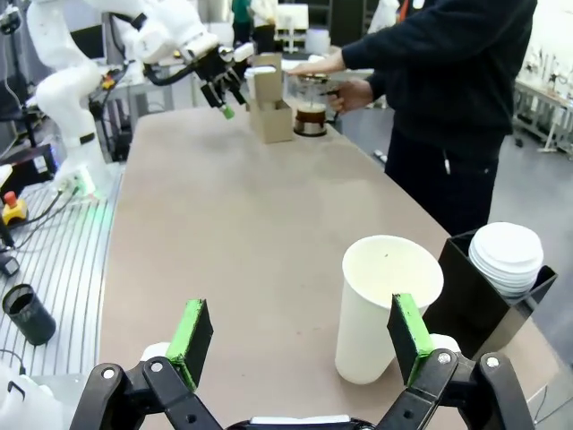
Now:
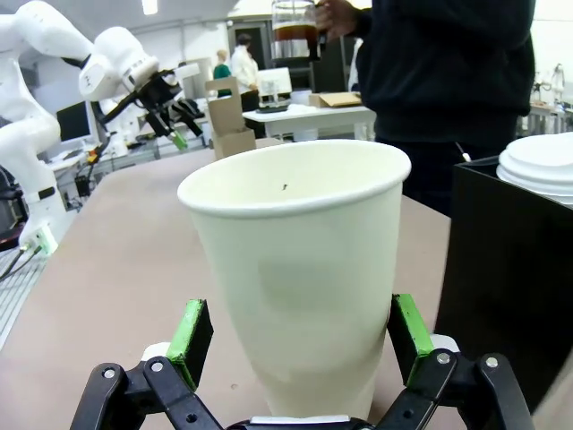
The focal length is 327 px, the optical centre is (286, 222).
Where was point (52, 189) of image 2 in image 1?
[92, 135]
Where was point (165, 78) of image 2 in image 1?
[223, 56]
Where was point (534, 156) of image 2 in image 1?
[494, 249]
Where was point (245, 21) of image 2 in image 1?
out of view
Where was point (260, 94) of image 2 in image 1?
[277, 28]
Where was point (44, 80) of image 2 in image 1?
out of view
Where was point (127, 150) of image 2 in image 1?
[143, 78]
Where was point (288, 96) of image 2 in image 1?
[304, 32]
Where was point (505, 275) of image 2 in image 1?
[460, 304]
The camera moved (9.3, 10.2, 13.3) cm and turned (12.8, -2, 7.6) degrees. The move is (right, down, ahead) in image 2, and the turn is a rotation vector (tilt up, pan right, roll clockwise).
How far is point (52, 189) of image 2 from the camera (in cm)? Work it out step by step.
In image 1: (92, 135)
Lens distortion: too large to triangulate
Depth by eye ≈ 75.4 cm
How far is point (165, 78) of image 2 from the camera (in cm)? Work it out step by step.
In image 1: (223, 56)
Lens distortion: too large to triangulate
Depth by eye ≈ 61.4 cm
